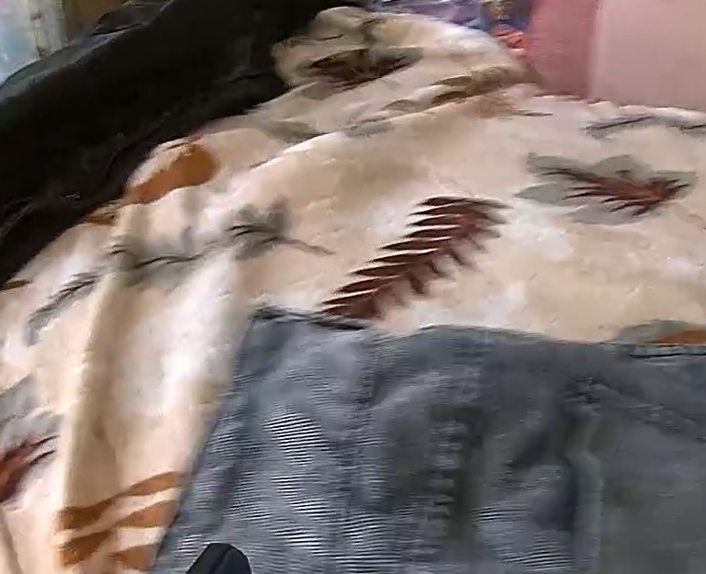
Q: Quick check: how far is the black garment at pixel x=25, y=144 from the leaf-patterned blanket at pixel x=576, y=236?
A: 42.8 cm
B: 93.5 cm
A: A
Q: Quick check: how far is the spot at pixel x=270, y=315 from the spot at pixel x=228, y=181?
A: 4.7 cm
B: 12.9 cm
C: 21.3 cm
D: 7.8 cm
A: C
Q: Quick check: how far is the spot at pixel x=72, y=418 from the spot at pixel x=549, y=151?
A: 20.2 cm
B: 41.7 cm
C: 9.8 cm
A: B
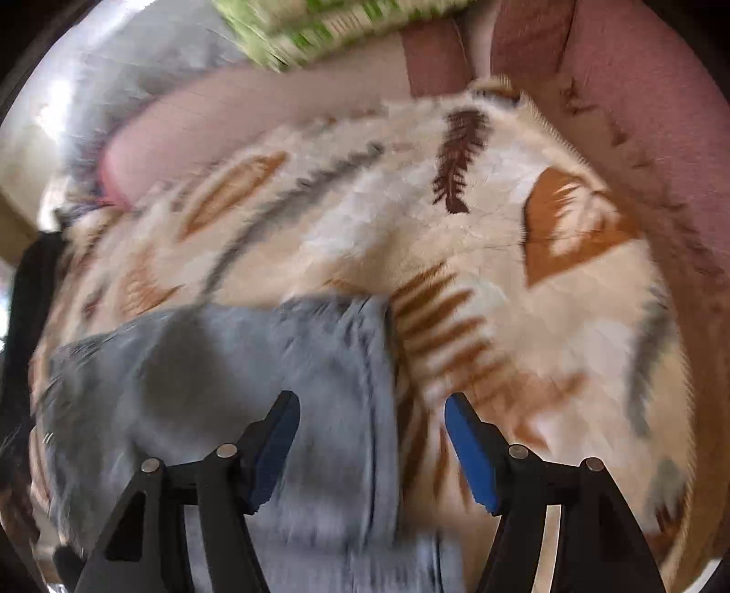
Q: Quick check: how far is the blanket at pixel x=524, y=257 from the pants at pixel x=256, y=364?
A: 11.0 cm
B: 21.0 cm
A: B
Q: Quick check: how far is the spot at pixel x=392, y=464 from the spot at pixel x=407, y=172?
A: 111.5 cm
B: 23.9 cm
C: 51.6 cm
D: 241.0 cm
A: B
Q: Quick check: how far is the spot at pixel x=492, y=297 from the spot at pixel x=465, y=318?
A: 2.6 cm.
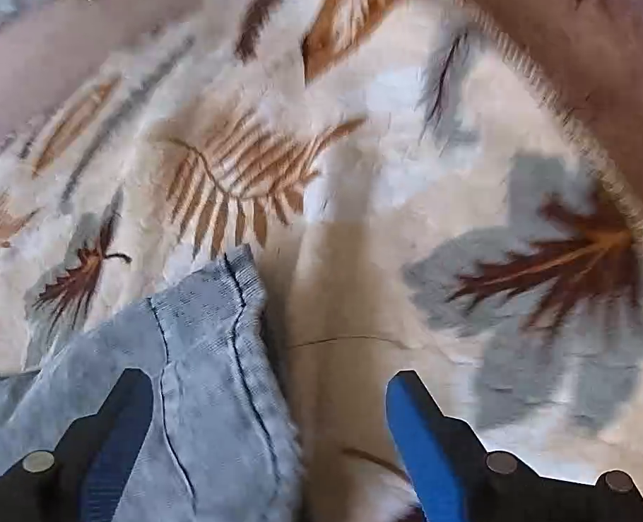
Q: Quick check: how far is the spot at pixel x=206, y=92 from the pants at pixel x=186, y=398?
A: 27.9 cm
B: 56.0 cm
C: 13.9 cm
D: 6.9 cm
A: A
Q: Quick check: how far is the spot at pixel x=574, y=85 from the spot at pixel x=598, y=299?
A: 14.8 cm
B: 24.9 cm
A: A
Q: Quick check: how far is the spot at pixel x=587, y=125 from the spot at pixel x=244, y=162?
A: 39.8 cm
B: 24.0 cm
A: B
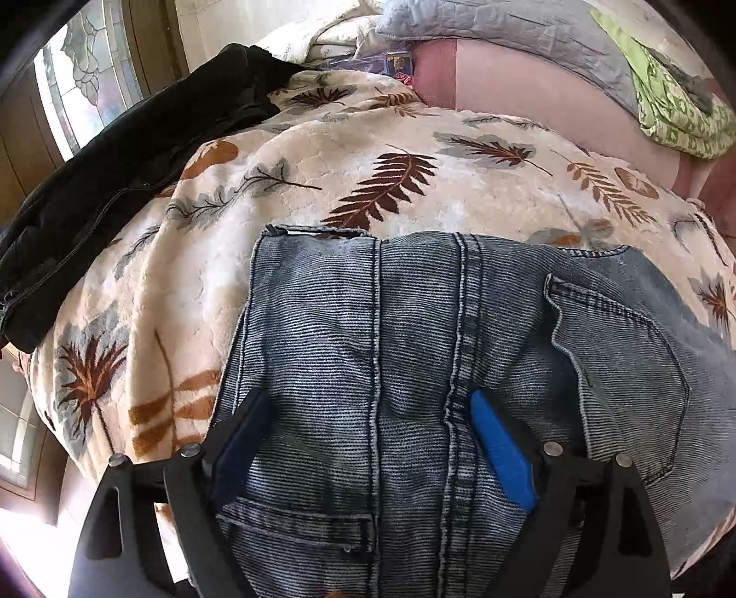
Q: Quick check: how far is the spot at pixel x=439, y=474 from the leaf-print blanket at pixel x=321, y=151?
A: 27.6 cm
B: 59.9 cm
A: A
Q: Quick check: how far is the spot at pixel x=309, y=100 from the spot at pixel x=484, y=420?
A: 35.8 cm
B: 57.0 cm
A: B
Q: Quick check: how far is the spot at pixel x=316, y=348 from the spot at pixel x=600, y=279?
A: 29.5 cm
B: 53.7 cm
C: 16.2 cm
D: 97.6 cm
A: C
